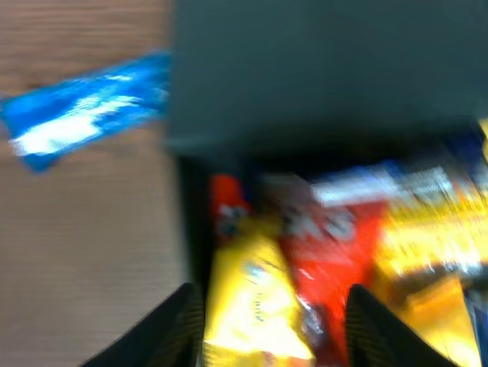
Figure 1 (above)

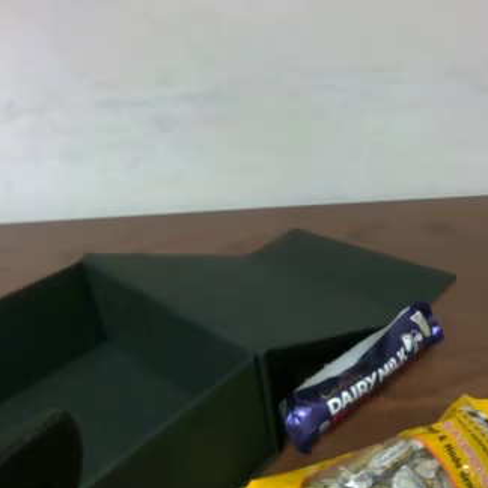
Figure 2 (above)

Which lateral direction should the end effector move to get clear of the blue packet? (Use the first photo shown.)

Right

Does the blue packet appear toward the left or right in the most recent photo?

Right

